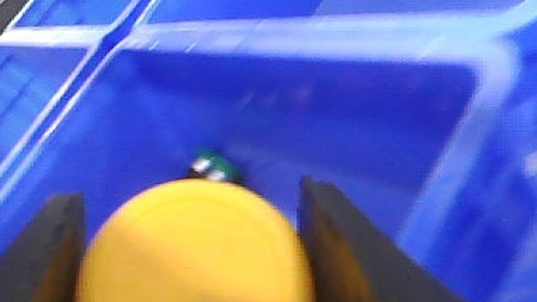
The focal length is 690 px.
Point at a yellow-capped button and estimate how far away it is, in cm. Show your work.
Position in the image: (197, 288)
Edges: (76, 292), (312, 292)
Apparent size = 312 - 76 = 236 px
Physical size ~ 3.4 cm
Depth = focal length * physical size / apparent size = 690 * 3.4 / 236 = 9.9 cm
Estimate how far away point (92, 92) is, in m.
0.64
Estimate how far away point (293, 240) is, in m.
0.10
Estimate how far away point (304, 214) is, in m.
0.11
